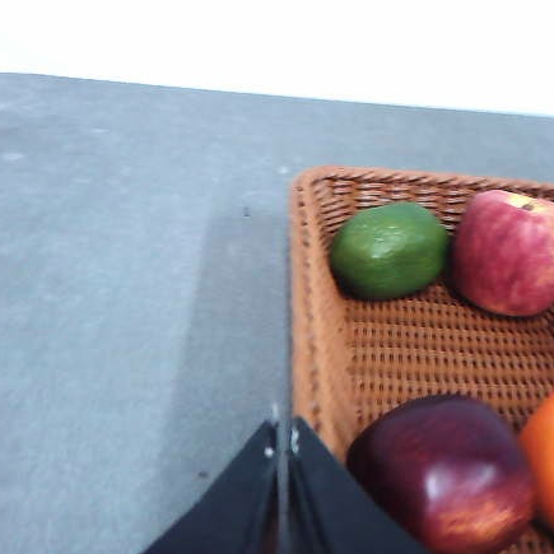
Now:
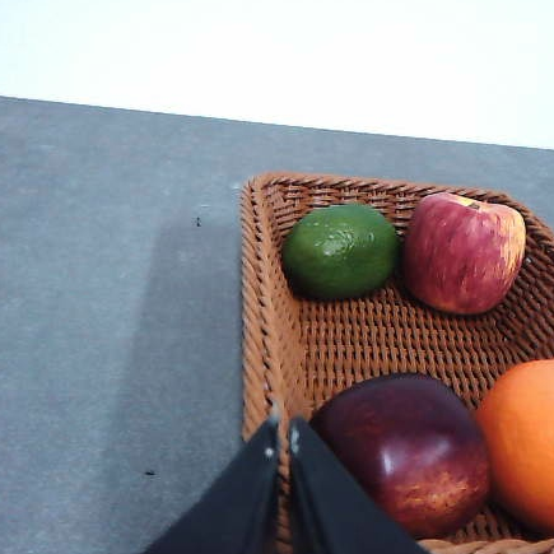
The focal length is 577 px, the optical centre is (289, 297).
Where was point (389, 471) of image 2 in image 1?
[433, 499]
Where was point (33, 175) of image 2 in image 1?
[88, 162]
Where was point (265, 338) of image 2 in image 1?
[313, 353]
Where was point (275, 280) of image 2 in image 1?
[323, 285]
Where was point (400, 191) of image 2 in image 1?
[451, 185]
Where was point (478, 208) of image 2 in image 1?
[532, 209]
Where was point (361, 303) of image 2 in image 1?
[408, 302]
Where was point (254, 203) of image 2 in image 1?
[302, 203]
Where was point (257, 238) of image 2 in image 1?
[306, 243]
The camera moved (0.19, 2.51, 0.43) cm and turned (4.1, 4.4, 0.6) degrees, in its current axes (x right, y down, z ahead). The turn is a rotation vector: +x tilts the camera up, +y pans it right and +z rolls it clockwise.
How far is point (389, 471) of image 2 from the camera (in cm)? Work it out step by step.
Match in image 1: (433, 499)
Lens distortion: small
Without the rotation = (433, 499) rotated by (-4.1, -4.4, -0.6) degrees = (392, 542)
Parallax in y = 542 − 471 = 71 px
Pixels from centre = 542 − 297 = 245 px
Depth = (focal length × move down − pixels from centre × move ahead) / parallax = (577 × 2.51 − 245 × 0.43) / 71 = (1448.27 − 105.35) / 71 = 1342.92 / 71 = 18.9 cm
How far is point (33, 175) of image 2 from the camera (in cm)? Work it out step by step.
Match in image 1: (88, 162)
Lens distortion: small
Without the rotation = (88, 162) rotated by (-4.1, -4.4, -0.6) degrees = (39, 204)
Parallax in y = 204 − 175 = 29 px
Pixels from centre = 204 − 297 = -93 px
Depth = (focal length × move down − pixels from centre × move ahead) / parallax = (577 × 2.51 − (-93) × 0.43) / 29 = (1448.27 − (-39.99)) / 29 = 1488.26 / 29 = 51.3 cm
